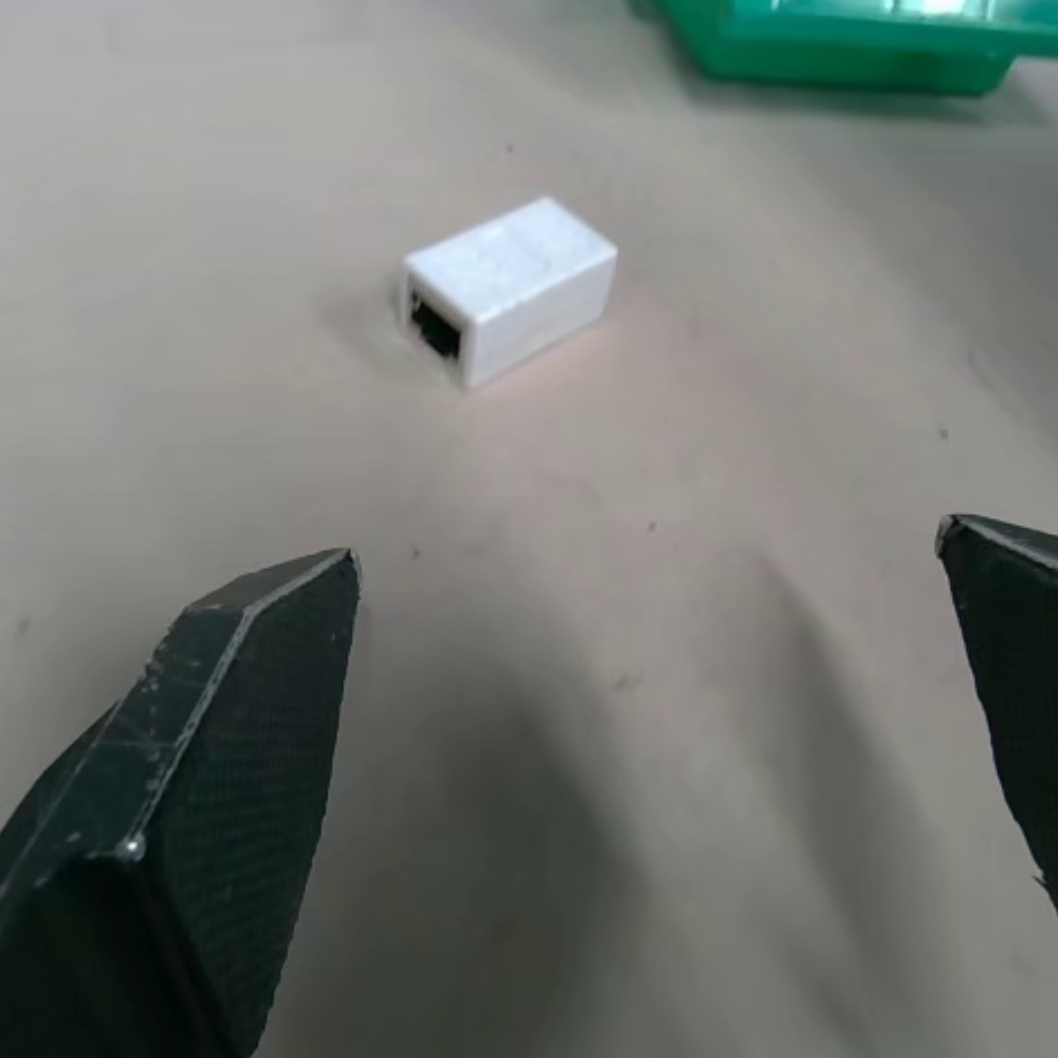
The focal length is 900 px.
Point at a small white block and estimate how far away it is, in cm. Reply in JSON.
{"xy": [490, 295], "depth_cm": 14.8}
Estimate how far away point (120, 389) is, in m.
0.139
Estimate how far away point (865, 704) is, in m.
0.128
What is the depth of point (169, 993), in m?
0.061
